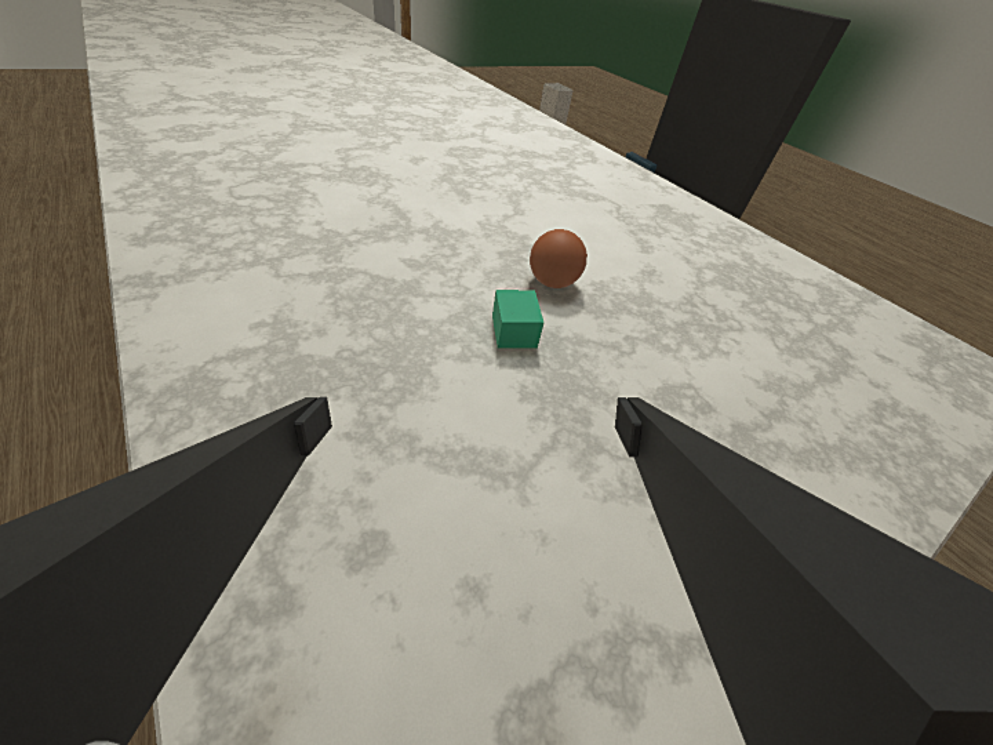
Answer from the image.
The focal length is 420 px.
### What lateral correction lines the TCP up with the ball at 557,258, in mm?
45 millimeters right, more or less.

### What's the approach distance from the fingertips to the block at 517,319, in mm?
150 millimeters or so.

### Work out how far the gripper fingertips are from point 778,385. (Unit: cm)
Looks like 25.4 centimeters.

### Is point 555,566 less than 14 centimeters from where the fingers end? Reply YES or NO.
YES

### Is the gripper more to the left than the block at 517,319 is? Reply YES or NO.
YES

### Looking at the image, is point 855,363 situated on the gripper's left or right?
Going by the photo, right.

